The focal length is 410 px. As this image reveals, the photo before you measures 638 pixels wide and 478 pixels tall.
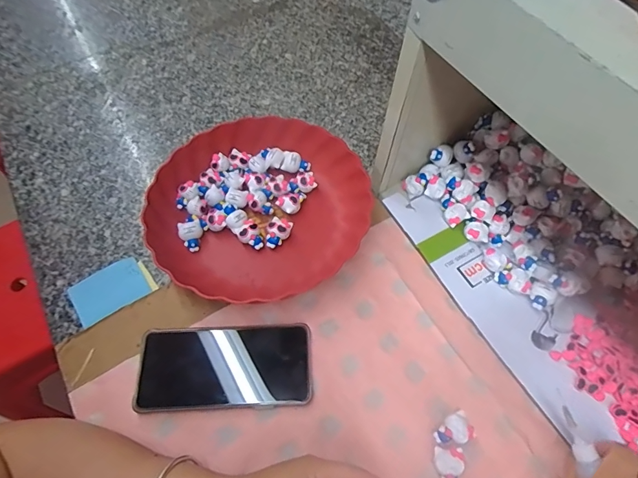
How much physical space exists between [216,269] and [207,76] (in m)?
0.32

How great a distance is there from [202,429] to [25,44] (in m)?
0.64

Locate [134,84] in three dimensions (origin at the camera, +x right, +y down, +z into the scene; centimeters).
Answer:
(-26.7, -22.3, 59.1)

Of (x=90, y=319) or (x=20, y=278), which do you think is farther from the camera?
(x=20, y=278)

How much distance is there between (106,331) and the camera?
16.37 inches

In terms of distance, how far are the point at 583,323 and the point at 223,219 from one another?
1.318ft

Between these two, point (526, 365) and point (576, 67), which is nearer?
point (576, 67)

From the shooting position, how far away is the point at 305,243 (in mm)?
471

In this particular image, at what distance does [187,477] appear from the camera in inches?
12.01

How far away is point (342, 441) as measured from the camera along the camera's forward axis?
0.38 meters

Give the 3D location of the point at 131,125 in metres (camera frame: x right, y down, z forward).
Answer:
(-0.255, -0.154, 0.557)

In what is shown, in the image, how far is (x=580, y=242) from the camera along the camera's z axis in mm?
445

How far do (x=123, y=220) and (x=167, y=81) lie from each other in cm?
24.2

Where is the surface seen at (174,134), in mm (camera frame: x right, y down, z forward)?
(-195, -142, 555)

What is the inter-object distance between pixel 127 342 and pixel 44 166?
0.864ft

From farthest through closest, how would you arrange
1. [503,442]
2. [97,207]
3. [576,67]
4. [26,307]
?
[26,307] > [97,207] > [503,442] > [576,67]

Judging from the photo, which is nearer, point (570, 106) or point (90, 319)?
point (570, 106)

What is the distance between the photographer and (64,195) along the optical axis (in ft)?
1.61

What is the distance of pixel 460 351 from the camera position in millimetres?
423

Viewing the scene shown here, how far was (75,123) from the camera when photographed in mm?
549

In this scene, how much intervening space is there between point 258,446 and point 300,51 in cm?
55.4

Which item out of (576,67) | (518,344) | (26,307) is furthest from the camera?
(26,307)

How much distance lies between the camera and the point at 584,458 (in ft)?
1.09
